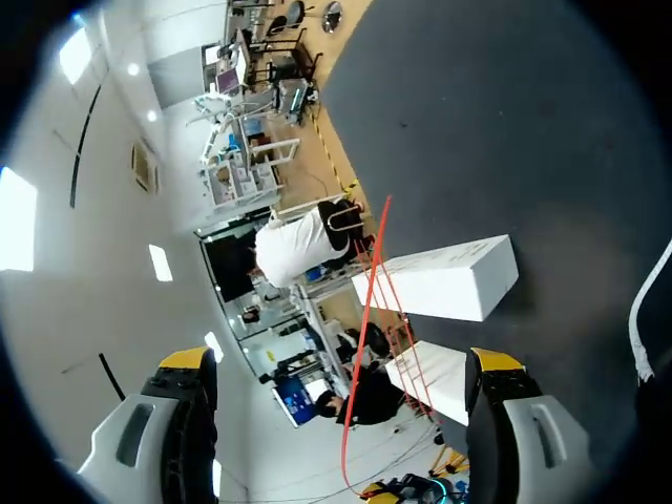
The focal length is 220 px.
Tell me the distance between the camera and the spot at pixel (442, 95).
=> 8.8 inches
the depth at the spot at pixel (215, 161)?
=> 84.6 inches
Distance of the spot at pixel (265, 326) from the lens?
=> 218.7 inches
From where this photo was taken, how far away is the spot at pixel (511, 193)?
=> 8.0 inches
Of the spot at pixel (302, 400) and the spot at pixel (408, 183), which one is farther from the camera?
=> the spot at pixel (302, 400)
How far does the spot at pixel (400, 359) lie from the point of view of this shot?
=> 17.2 inches
Checking: how far is the spot at pixel (215, 161) from the spot at pixel (400, 359)?
=> 107.2 inches
